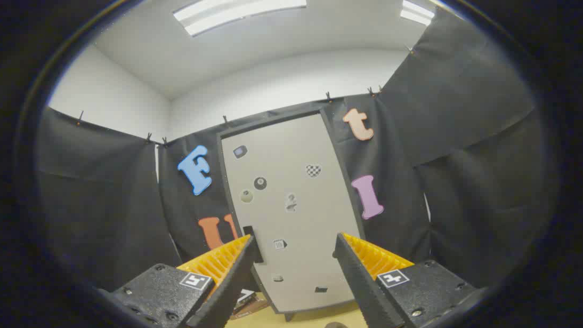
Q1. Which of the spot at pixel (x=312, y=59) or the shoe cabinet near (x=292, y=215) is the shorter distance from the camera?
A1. the shoe cabinet near (x=292, y=215)

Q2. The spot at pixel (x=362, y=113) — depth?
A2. approximately 3.8 feet

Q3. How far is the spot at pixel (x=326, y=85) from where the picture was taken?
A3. approximately 5.7 feet

